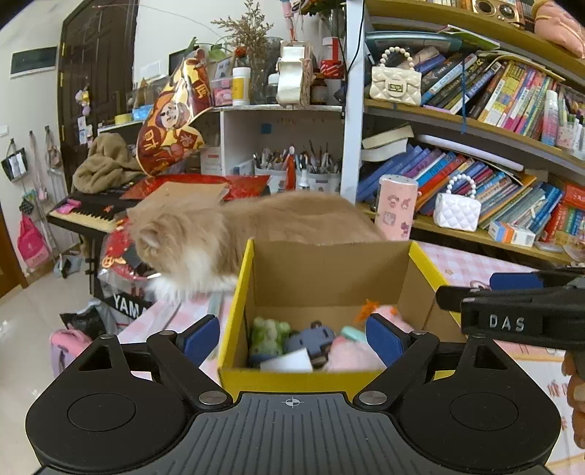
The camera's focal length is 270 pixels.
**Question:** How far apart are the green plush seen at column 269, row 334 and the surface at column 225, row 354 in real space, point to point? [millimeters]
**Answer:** 123 millimeters.

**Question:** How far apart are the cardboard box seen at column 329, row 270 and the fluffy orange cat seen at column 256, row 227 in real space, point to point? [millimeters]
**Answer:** 155 millimeters.

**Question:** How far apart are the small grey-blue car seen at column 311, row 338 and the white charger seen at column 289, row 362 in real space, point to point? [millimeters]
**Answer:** 57 millimeters.

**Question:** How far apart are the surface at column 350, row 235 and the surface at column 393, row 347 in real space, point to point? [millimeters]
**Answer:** 401 millimeters.

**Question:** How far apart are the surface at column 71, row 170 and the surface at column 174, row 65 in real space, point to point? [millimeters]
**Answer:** 1468 millimeters.

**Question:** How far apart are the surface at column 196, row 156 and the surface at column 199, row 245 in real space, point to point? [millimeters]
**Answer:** 705 millimeters.

